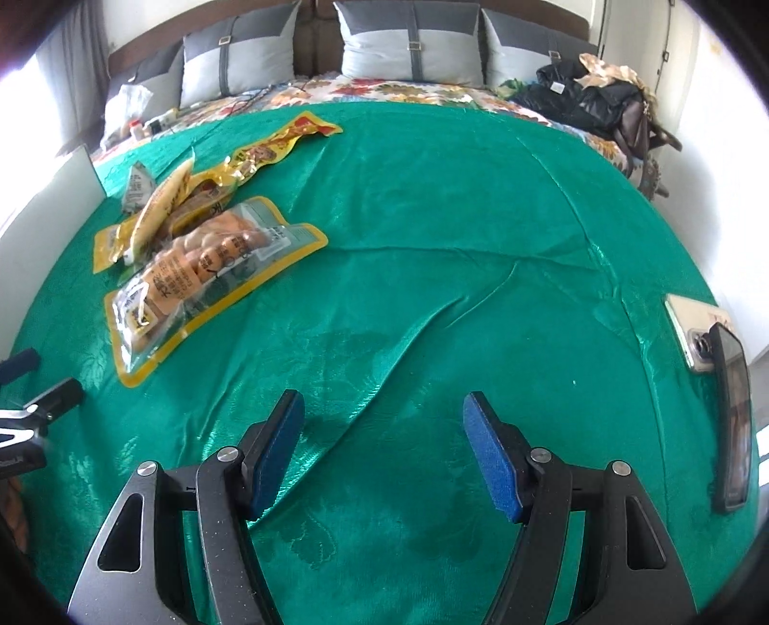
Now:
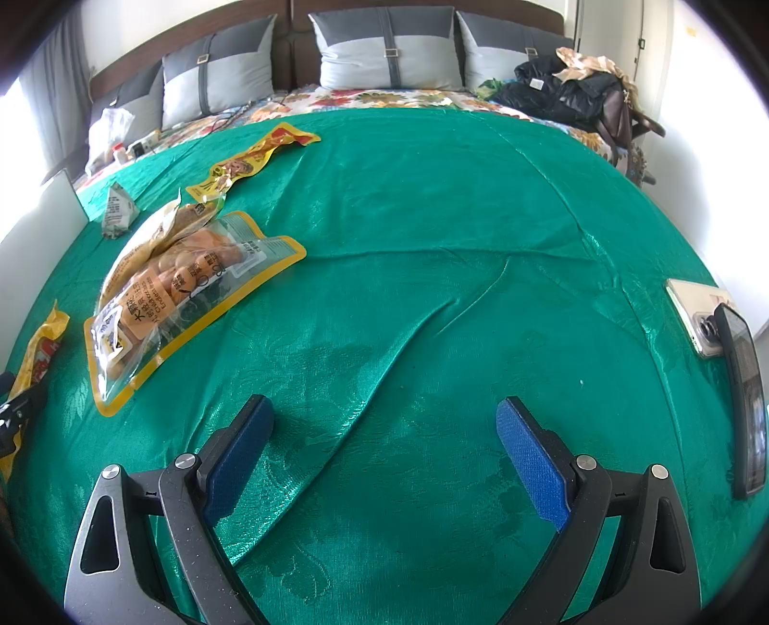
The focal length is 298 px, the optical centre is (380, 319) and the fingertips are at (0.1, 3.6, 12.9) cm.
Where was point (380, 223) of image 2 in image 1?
[399, 219]
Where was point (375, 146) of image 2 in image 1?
[396, 142]
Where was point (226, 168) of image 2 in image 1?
[250, 153]
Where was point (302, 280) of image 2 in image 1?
[324, 268]
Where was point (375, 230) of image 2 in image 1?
[394, 225]
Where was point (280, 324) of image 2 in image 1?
[302, 308]
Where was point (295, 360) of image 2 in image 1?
[315, 343]
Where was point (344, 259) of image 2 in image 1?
[364, 251]
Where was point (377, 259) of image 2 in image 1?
[395, 254]
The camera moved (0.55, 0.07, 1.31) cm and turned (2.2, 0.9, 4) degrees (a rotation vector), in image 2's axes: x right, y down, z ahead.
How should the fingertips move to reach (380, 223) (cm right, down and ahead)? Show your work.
Match in image 1: (399, 219)
Lens distortion: small
Without the rotation = (399, 219) rotated by (-2.2, -0.9, -4) degrees = (388, 231)
Shift in x = 388 - 380 = 8 px, too small to triangulate
Depth ≈ 19.1 cm
Right of the camera ≈ 0.0 cm
Down from the camera ≈ -6.4 cm
From the fingertips = (right, down, depth) - fingertips = (0.0, -6.4, 19.1) - (0.1, 3.6, 12.9) = (-0.1, -10.0, 6.2) cm
If I closed now, would that point be between the fingertips? no
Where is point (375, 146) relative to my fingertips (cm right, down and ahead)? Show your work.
Match in image 1: (396, 142)
Lens distortion: too large to triangulate
Depth ≈ 28.1 cm
Right of the camera ≈ -0.5 cm
Down from the camera ≈ -18.5 cm
From the fingertips = (right, down, depth) - fingertips = (-0.5, -18.5, 28.1) - (0.1, 3.6, 12.9) = (-0.6, -22.1, 15.2) cm
If I closed now, would that point be between the fingertips? no
